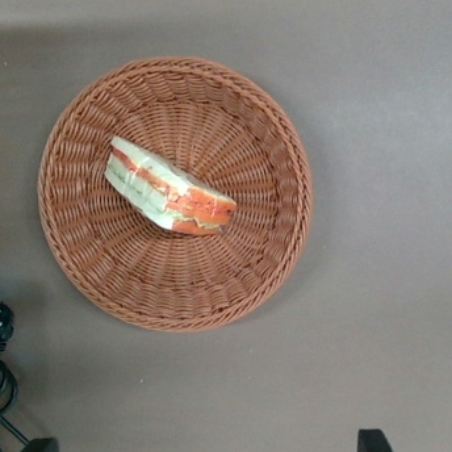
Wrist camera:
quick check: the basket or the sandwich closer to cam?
the sandwich

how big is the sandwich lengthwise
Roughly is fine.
141 mm

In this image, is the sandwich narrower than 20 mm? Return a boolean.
false

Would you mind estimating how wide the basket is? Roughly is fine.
292 mm

